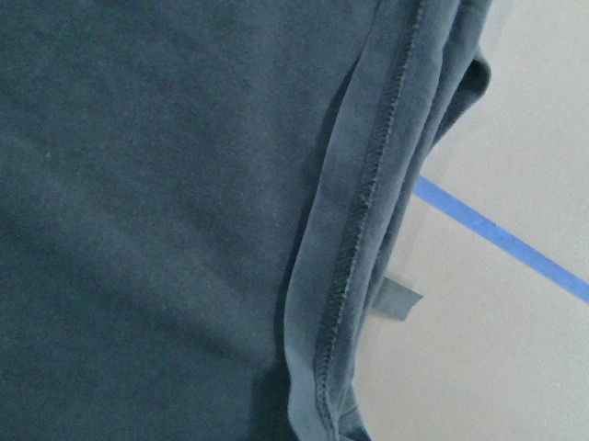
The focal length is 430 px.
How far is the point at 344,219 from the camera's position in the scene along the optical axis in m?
0.175

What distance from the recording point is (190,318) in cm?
15.5

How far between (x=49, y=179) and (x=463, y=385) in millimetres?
205

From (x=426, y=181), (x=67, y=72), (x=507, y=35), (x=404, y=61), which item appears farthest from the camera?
(x=507, y=35)

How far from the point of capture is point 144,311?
152mm

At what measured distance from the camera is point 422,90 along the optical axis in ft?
0.581

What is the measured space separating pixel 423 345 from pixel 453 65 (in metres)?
0.131

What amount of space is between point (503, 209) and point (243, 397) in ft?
0.532

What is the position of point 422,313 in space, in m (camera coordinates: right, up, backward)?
(0.061, -0.046, -0.206)

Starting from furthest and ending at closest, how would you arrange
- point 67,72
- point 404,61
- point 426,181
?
point 426,181
point 404,61
point 67,72

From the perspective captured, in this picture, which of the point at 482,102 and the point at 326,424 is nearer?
the point at 326,424

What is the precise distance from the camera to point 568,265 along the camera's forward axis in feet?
0.785

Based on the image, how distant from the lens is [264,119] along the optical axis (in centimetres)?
17.3

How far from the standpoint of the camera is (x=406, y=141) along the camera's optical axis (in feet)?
0.570

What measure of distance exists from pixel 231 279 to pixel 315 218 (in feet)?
0.139

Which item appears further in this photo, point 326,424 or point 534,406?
point 534,406

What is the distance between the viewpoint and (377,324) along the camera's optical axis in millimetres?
197

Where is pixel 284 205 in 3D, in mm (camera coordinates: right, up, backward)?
(-4, 6, -174)

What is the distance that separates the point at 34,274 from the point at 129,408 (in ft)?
0.191

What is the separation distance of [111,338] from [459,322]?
160 millimetres

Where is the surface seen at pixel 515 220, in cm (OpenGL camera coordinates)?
(11.8, -0.1, -22.8)

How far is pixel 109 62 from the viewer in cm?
15.8

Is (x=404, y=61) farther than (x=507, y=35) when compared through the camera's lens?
No
